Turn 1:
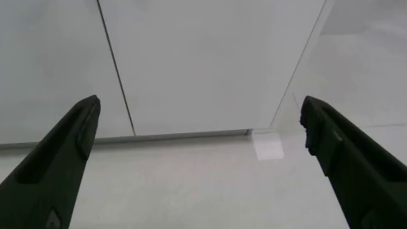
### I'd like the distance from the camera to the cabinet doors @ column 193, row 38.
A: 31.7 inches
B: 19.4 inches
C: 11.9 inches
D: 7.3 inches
B

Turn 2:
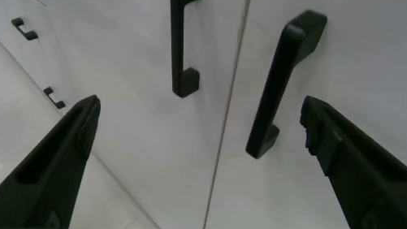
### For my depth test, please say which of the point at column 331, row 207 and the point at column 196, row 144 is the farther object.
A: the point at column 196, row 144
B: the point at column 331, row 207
A

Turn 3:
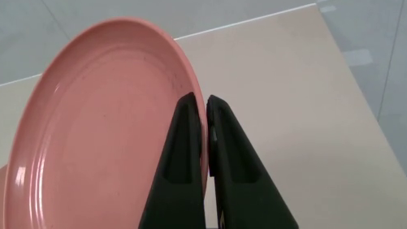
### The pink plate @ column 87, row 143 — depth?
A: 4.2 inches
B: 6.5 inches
B

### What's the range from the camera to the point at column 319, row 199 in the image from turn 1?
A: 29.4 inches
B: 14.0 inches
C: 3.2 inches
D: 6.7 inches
A

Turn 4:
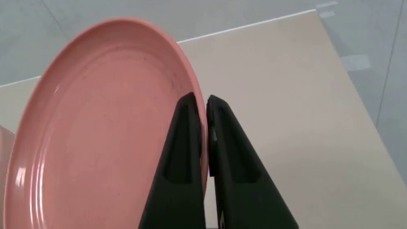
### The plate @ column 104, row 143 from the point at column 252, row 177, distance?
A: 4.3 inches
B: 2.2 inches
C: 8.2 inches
A

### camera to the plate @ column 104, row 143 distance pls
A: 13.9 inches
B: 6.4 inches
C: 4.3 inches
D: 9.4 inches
B

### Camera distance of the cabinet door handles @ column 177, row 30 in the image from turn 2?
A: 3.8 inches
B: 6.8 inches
B

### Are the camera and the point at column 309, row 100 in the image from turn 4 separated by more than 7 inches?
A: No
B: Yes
B

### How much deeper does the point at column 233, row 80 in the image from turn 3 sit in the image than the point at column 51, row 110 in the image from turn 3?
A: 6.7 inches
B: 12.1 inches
B

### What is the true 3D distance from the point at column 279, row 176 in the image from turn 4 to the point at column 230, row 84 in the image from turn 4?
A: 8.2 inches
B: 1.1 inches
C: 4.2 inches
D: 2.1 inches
A

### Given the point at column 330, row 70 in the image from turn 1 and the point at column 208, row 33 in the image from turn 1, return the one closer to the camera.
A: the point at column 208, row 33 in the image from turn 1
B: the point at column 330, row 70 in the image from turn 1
A

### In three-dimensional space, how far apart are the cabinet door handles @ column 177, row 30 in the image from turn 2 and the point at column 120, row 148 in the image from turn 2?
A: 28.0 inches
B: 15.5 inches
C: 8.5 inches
B

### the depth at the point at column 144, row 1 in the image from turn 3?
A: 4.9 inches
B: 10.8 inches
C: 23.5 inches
C

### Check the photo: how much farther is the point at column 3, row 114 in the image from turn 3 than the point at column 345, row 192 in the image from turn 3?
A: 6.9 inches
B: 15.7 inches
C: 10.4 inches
B

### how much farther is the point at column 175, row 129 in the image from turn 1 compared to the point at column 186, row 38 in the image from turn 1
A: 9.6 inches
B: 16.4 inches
A

